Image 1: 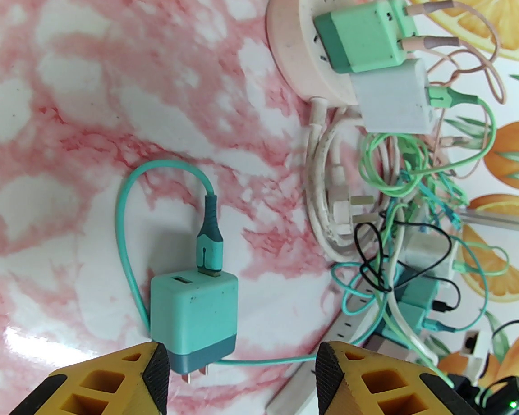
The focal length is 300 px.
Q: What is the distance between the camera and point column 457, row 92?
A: 15.1 cm.
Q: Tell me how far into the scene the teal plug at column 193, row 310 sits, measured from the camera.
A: 12.6 cm.
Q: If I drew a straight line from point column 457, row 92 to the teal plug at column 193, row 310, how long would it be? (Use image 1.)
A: 19.7 cm.
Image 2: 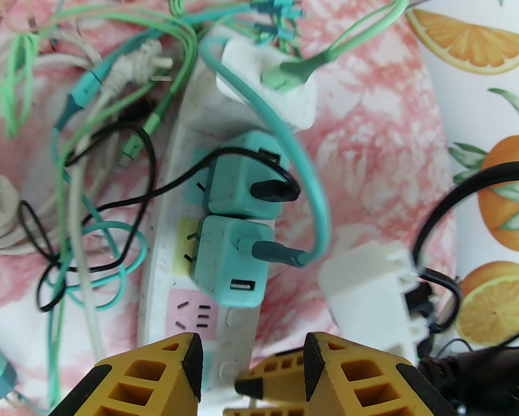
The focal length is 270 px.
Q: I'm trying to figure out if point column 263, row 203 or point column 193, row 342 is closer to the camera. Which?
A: Point column 193, row 342.
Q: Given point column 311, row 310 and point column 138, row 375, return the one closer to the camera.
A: Point column 138, row 375.
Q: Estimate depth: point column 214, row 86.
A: 10.7 cm.
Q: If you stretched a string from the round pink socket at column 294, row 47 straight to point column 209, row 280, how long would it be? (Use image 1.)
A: 13.9 cm.
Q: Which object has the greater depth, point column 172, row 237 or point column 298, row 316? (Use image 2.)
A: Point column 298, row 316.
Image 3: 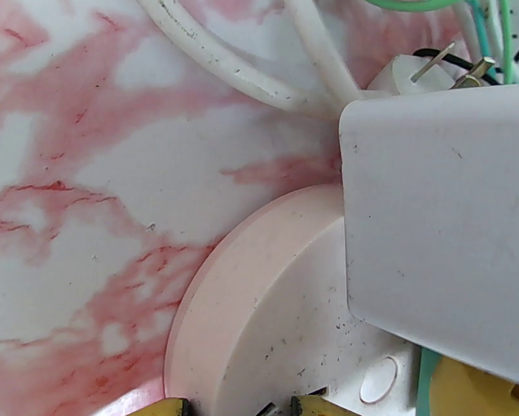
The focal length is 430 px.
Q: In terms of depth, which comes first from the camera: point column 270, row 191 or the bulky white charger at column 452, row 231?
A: The bulky white charger at column 452, row 231.
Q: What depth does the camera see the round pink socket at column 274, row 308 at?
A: 8.7 cm.
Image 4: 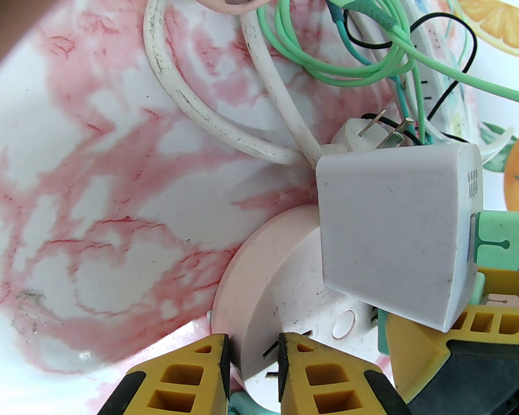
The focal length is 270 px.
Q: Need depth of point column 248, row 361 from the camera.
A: 8.8 cm.
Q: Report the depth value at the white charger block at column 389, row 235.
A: 6.7 cm.
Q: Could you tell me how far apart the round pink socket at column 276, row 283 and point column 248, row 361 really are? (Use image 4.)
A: 3.2 cm.
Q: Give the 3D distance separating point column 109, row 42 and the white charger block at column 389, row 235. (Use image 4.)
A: 10.9 cm.
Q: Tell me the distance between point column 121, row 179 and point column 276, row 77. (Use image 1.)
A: 11.5 cm.
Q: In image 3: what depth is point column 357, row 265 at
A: 8.4 cm.
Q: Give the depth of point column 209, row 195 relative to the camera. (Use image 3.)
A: 10.4 cm.
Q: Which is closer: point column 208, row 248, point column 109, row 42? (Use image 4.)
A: Point column 109, row 42.
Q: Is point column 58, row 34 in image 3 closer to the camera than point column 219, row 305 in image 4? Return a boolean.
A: True
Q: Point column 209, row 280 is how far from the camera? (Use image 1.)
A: 13.8 cm.
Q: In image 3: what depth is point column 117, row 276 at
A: 9.3 cm.
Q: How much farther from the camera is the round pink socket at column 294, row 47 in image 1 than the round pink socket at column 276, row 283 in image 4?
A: 7.3 cm.
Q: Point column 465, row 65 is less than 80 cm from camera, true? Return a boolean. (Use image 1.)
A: True
